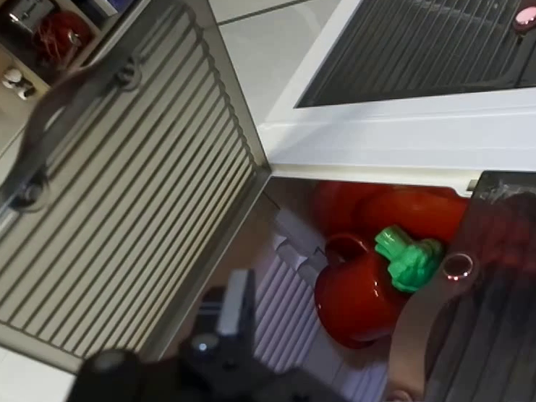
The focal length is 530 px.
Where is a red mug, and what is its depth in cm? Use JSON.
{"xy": [358, 300], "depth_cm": 50.0}
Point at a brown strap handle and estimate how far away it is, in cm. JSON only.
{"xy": [413, 339], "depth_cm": 25.6}
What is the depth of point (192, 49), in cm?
30.6
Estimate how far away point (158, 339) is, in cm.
39.6
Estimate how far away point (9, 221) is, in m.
0.239
